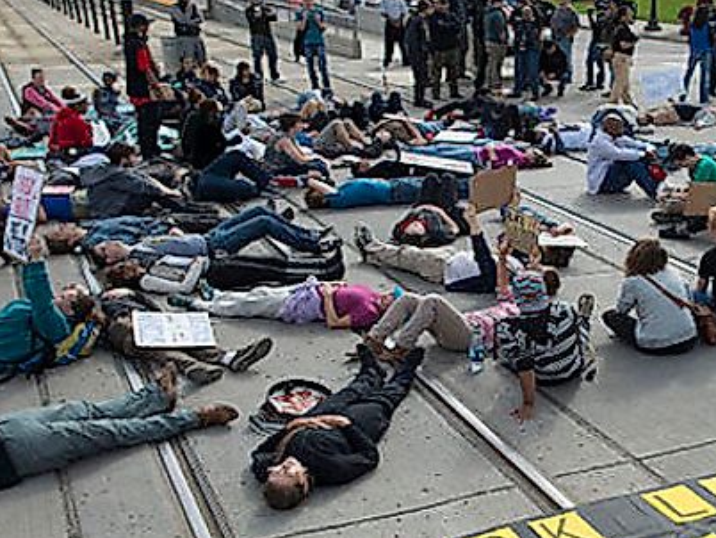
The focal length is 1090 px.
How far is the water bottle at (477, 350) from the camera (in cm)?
853.9
